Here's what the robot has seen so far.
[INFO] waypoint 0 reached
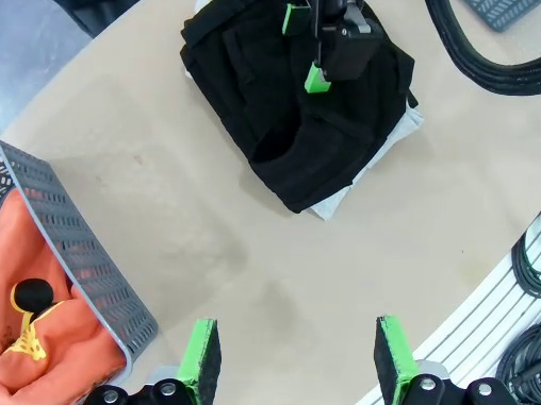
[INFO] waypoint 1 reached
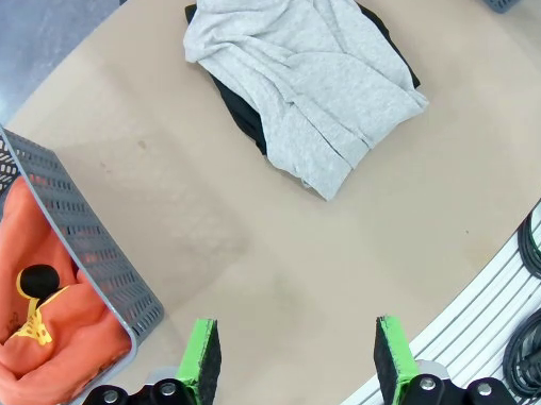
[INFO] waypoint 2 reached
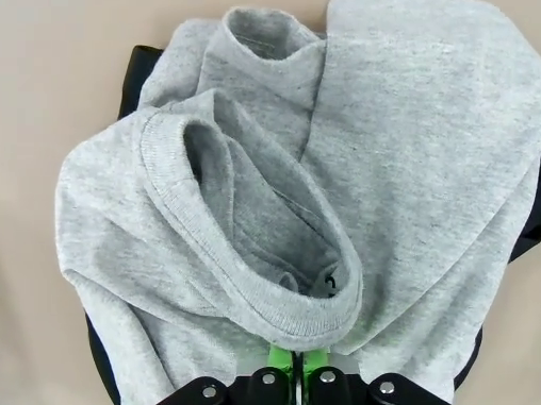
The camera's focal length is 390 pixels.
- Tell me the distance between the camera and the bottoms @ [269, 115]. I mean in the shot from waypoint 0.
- 377 millimeters.
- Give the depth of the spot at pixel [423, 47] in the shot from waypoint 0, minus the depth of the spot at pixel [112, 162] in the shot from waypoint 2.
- 332 millimeters.
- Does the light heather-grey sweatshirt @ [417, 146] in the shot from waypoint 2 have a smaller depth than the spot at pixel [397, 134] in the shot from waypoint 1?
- Yes.
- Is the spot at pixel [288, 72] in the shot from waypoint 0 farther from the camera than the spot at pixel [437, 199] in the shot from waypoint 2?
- Yes.
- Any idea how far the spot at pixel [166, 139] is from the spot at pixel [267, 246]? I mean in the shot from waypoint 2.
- 54 millimeters.
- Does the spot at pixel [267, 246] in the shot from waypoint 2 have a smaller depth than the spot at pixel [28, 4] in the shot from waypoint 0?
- Yes.
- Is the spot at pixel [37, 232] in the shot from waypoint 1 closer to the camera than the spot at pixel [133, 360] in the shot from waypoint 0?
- No.
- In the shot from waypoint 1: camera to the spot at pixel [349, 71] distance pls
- 407 millimeters.
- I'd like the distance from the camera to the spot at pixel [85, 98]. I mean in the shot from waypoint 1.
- 464 millimeters.
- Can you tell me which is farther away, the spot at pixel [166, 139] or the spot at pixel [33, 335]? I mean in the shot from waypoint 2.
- The spot at pixel [33, 335].
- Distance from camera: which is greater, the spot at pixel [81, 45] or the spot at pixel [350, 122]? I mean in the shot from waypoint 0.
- The spot at pixel [81, 45].
